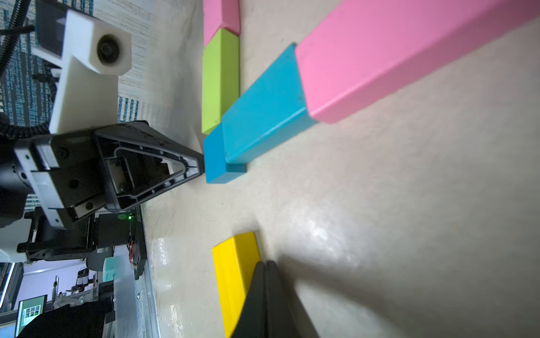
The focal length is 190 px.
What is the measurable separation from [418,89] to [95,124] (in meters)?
0.209

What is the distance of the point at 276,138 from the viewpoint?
87 mm

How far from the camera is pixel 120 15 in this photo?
1.496 ft

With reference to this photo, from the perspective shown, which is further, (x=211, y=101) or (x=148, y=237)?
(x=148, y=237)

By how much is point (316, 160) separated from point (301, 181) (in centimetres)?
1.2

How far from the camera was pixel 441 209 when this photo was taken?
5.1cm

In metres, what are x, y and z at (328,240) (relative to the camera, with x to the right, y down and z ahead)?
(0.025, 0.028, 0.077)

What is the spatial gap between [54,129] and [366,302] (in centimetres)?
20.8

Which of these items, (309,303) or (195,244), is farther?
(195,244)

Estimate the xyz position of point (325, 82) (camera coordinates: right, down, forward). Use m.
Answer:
(0.019, -0.026, 0.063)

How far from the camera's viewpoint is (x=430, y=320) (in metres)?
0.054

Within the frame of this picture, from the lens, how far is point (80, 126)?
145 millimetres

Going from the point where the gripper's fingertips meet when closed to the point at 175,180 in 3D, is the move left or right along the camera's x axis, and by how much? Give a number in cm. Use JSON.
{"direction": "left", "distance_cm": 7.9}

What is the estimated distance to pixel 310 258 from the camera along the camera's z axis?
0.084 m

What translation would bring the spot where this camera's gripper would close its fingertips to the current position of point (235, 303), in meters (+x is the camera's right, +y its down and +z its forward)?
(-0.017, 0.015, 0.003)

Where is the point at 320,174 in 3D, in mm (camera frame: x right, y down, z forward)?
(22, 3, 80)

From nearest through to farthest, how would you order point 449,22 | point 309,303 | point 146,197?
point 449,22
point 309,303
point 146,197

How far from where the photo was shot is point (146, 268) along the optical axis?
12.96 inches

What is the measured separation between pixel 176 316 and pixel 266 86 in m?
0.248

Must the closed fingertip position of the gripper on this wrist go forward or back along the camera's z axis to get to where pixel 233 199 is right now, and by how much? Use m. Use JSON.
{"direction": "forward", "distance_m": 0.036}

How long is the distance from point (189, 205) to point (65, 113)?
0.369 feet

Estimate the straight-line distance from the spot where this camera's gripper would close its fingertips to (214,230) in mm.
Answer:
70

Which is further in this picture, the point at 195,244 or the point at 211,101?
the point at 195,244

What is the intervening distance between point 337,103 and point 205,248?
0.152 metres

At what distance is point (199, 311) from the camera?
16.8cm

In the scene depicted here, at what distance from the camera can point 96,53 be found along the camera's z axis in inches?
5.23

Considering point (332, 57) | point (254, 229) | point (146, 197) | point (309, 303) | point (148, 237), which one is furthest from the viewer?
point (148, 237)
